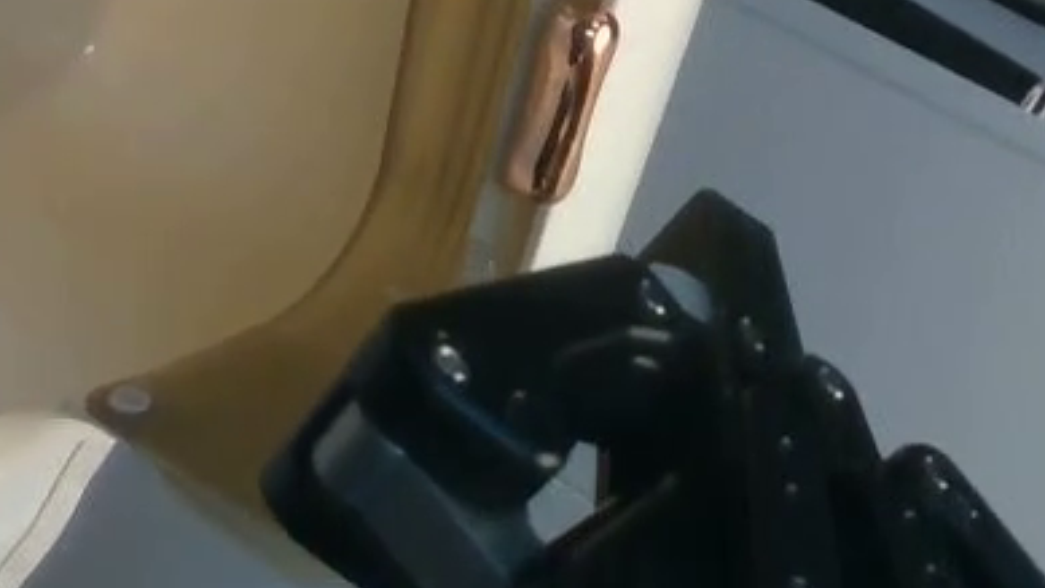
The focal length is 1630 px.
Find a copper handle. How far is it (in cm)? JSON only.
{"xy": [562, 100], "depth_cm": 33.0}
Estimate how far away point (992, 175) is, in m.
1.219
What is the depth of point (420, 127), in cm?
51.1
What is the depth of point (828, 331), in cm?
125.3
